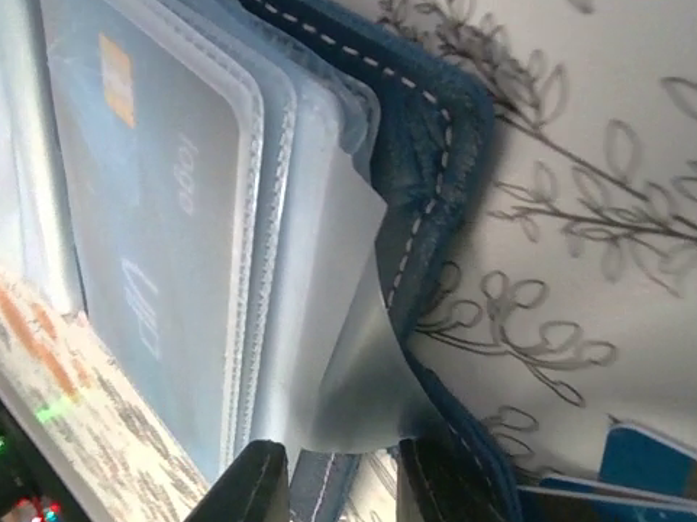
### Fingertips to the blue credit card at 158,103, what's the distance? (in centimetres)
6.0

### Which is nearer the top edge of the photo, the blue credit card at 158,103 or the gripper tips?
the blue credit card at 158,103

